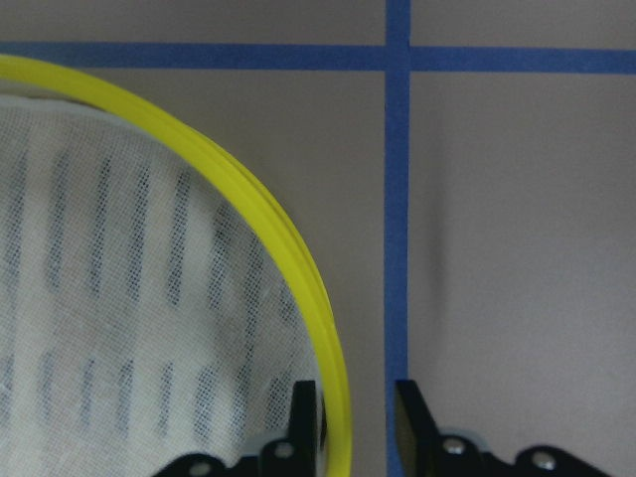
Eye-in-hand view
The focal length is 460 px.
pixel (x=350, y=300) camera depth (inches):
7.5
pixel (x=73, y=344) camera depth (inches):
6.8
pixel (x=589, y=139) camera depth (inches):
7.4
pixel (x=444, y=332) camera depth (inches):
7.6
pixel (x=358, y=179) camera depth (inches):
7.4
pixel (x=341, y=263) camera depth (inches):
7.5
